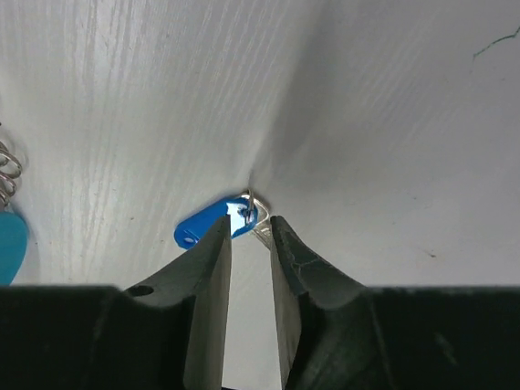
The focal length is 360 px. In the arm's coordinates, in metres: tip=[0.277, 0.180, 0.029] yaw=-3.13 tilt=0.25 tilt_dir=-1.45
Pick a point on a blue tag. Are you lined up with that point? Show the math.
Blue tag: pixel (189, 231)
Going straight down, the gripper lands at: (252, 187)
Error right in the picture ≈ -0.032 m
Error up in the picture ≈ -0.027 m
Picture right, in the arm's axes = (cos(yaw), sin(yaw)) = (cos(-3.13), sin(-3.13)) = (-1.000, -0.012)
Picture up, in the arm's axes = (-sin(yaw), cos(yaw)) = (0.012, -1.000)
Move = error right × picture right + error up × picture up = -0.032 × (-1.000, -0.012) + (-0.027) × (0.012, -1.000) = (0.032, 0.027) m
New position = tip + move = (0.277, 0.180) + (0.032, 0.027) = (0.309, 0.207) m
Length of the move = √(0.032² + 0.027²) = 0.042 m
Lined up (within 0.02 m)? 0.042 ≥ 0.02, so no
